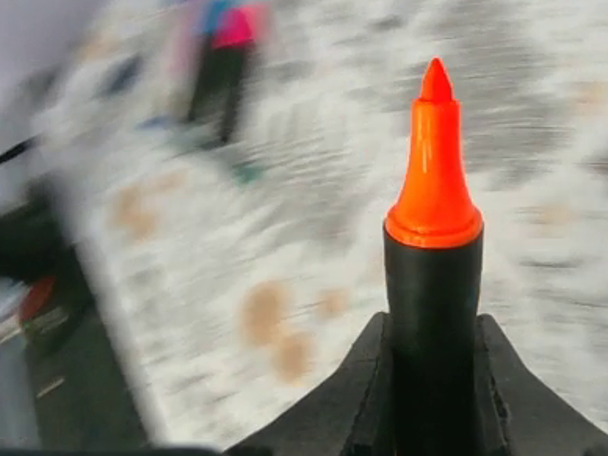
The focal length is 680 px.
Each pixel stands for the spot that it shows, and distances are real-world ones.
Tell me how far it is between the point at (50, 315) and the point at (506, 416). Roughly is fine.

around 23 inches

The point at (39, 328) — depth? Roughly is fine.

around 24 inches

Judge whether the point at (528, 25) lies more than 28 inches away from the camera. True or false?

false

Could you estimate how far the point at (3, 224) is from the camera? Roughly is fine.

around 24 inches

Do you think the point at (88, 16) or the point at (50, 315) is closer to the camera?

the point at (50, 315)

